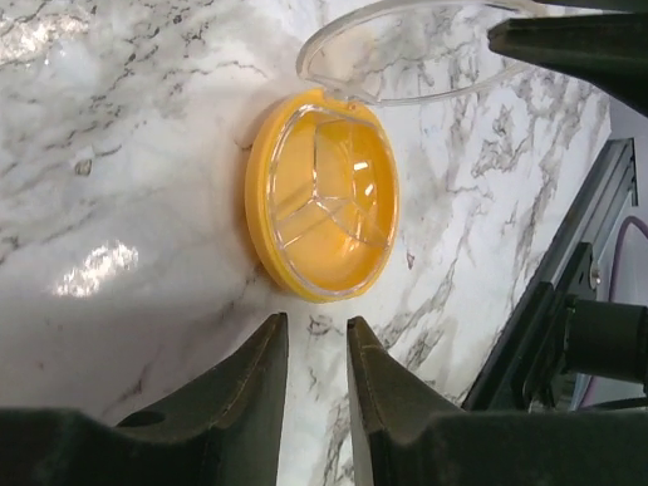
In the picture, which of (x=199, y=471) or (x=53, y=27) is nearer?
(x=199, y=471)

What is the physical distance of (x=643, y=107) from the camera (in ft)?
0.41

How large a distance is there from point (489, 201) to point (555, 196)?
0.13 meters

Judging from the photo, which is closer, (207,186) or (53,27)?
(53,27)

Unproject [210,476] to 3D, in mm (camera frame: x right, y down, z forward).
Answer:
(-16, 33, 68)

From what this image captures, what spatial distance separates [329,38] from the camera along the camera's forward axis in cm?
18.3

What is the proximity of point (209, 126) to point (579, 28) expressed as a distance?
0.332 ft

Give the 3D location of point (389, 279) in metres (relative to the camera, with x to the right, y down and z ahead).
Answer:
(0.030, 0.017, 0.226)

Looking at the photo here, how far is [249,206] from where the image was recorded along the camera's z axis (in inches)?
5.99

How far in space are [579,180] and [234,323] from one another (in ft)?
1.34

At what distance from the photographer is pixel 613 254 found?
55.3 centimetres

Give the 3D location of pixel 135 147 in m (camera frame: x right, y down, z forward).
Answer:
(-0.051, -0.025, 0.134)

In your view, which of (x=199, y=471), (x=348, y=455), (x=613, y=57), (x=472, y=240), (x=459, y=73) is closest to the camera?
(x=199, y=471)

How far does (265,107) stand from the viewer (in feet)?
0.55

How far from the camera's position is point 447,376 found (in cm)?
27.3

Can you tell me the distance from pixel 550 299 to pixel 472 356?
5.50 inches

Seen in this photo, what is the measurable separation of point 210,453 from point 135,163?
0.09m

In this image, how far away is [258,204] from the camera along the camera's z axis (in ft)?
0.49

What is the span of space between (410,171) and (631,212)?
1.679 feet

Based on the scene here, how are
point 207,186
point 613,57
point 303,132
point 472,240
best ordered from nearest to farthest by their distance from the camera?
1. point 613,57
2. point 207,186
3. point 303,132
4. point 472,240

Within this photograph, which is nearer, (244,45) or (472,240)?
(244,45)

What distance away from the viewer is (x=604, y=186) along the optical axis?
1.720ft

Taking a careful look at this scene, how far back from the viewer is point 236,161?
6.27 inches
